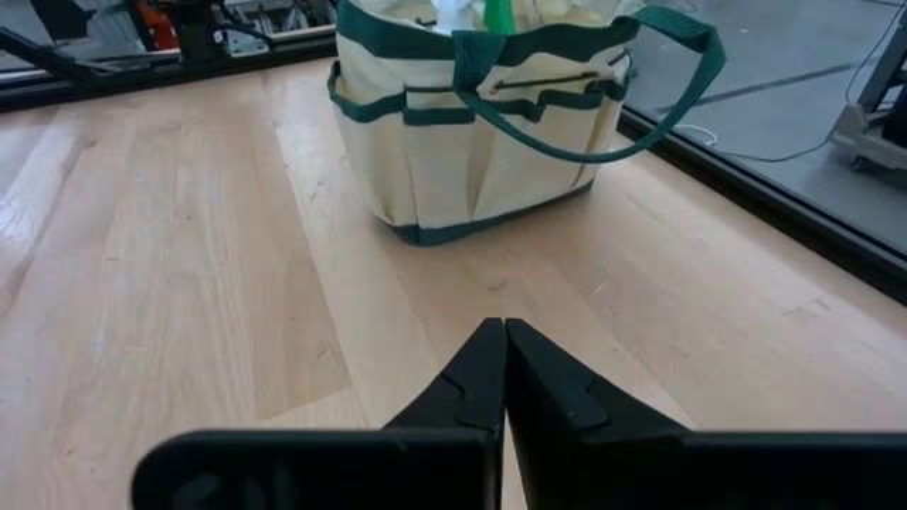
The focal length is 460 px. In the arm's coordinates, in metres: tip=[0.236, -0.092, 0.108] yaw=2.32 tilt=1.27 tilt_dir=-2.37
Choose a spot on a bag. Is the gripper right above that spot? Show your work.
Bag: pixel (479, 111)
Going straight down, the gripper lands: below the image
Error right in the image ~ 0.002 m
Error up in the image ~ 0.139 m
Image right, in the arm's axes = (cos(yaw), sin(yaw)) = (cos(2.32), sin(2.32)) = (-0.681, 0.732)
Image up, in the arm's axes = (-sin(yaw), cos(yaw)) = (-0.732, -0.681)
Move = error right * image right + error up * image up = 0.002 * (-0.681, 0.732) + 0.139 * (-0.732, -0.681) = (-0.103, -0.093) m
New position = tip + move = (0.236, -0.092) + (-0.103, -0.093) = (0.133, -0.185) m
Length of the move = sqrt((-0.103)**2 + (-0.093)**2) = 0.139 m
Lined up (within 0.02 m)? 0.139 >= 0.02, so no
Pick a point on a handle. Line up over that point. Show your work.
Handle: pixel (476, 44)
Going straight down, the gripper lands: below the image
Error right in the image ~ 0.002 m
Error up in the image ~ 0.151 m
Image right, in the arm's axes = (cos(yaw), sin(yaw)) = (cos(2.32), sin(2.32)) = (-0.681, 0.732)
Image up, in the arm's axes = (-sin(yaw), cos(yaw)) = (-0.732, -0.681)
Move = error right * image right + error up * image up = 0.002 * (-0.681, 0.732) + 0.151 * (-0.732, -0.681) = (-0.112, -0.101) m
New position = tip + move = (0.236, -0.092) + (-0.112, -0.101) = (0.124, -0.193) m
Length of the move = sqrt((-0.112)**2 + (-0.101)**2) = 0.151 m
Lined up already (within 0.02 m)? 0.151 >= 0.02, so no
